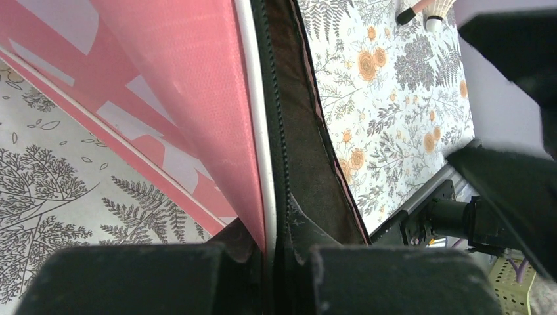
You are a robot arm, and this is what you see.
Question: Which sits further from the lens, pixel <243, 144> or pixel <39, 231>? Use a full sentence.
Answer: Ranking pixel <39, 231> and pixel <243, 144> by depth, the farther comes out as pixel <39, 231>.

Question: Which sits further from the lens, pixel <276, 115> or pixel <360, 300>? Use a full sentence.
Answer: Ranking pixel <360, 300> and pixel <276, 115> by depth, the farther comes out as pixel <276, 115>.

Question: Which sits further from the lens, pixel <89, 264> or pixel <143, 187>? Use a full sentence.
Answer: Ranking pixel <143, 187> and pixel <89, 264> by depth, the farther comes out as pixel <143, 187>.

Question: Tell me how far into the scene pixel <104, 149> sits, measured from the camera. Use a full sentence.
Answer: The depth of pixel <104, 149> is 21.7 centimetres.

